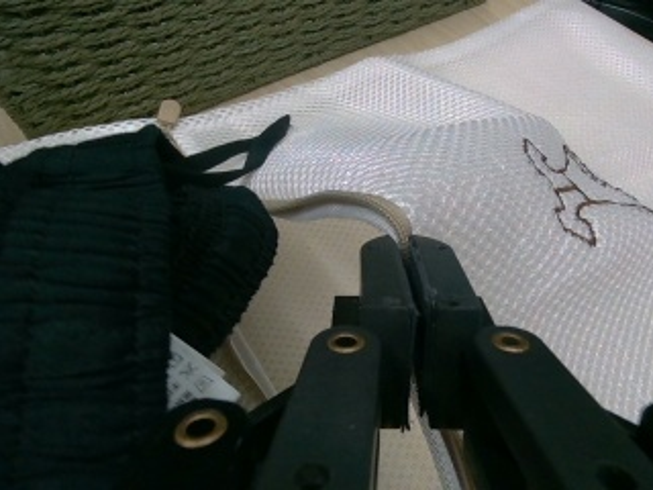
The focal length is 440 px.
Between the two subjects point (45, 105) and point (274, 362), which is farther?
point (45, 105)

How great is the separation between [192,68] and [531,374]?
10.75 inches

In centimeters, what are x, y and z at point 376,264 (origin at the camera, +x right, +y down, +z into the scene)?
(1.1, 0.4, 9.7)

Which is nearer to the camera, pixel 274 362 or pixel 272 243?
pixel 272 243

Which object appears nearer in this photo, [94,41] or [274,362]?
[274,362]

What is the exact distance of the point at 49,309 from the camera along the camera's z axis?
0.09 m

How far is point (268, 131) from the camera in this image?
0.916 feet

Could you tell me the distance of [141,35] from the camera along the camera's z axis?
0.25 m

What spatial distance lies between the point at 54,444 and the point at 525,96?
33.2 cm

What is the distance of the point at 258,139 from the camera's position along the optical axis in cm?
27.4

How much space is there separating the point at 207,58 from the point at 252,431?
264 millimetres

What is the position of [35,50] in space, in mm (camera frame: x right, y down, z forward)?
(-139, -94, 224)

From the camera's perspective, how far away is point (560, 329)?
20.1cm

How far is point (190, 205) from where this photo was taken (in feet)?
0.43

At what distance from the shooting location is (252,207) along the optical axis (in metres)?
0.14

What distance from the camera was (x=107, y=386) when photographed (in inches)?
3.32

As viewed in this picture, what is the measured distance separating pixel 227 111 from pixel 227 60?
0.103ft

